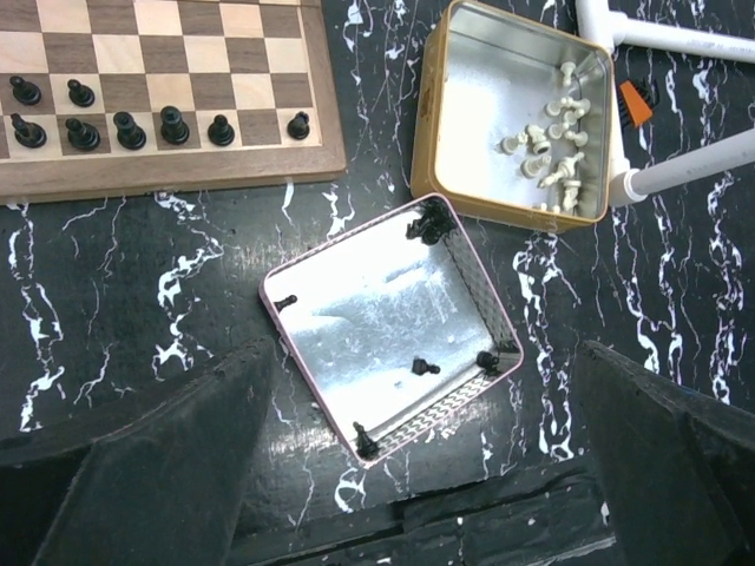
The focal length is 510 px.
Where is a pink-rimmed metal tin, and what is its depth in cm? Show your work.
Location: (382, 301)
Edges: (346, 232), (444, 418)
Apparent span = sqrt((444 - 346)^2 + (418 - 232)^2) = 210 px
True span ≈ 18.3 cm
Depth = focal length * true span / apparent span = 510 * 18.3 / 210 = 44.4 cm
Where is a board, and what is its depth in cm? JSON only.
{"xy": [212, 58], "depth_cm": 40.0}
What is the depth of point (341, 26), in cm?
46.9
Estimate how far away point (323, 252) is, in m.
0.444
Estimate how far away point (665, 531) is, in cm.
9.4
